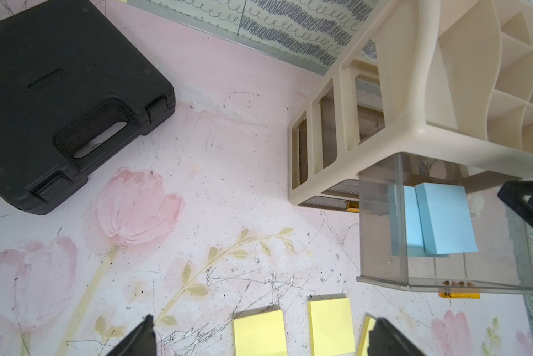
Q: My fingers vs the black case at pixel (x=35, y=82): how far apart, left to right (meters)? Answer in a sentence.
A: Measured left/right from the fingertips, the black case at pixel (x=35, y=82) sits 0.270 m to the left.
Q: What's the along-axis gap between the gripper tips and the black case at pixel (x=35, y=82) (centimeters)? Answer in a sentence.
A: In the gripper's forward direction, the gap from the tips to the black case at pixel (x=35, y=82) measures 24.7 cm.
